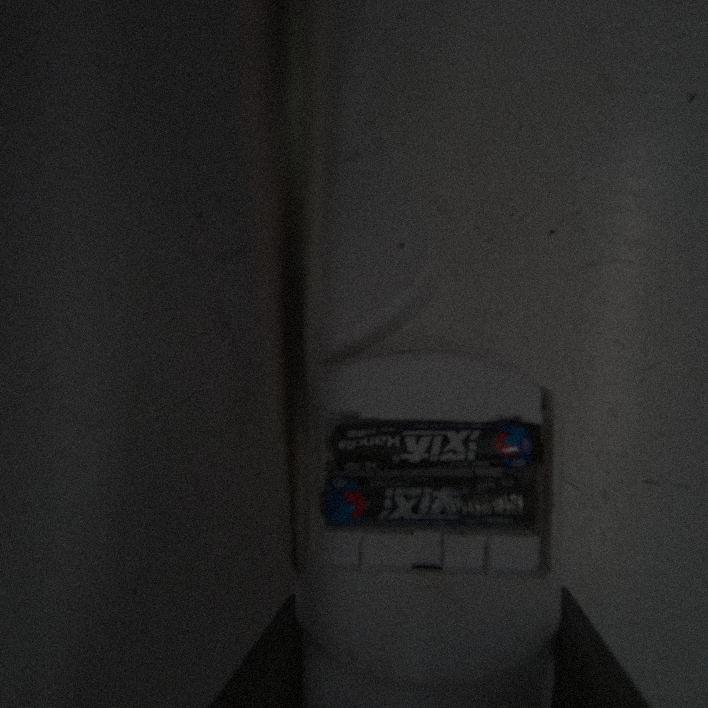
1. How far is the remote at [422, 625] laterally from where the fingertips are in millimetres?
3 millimetres to the right
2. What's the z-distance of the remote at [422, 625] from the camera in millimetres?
70 millimetres
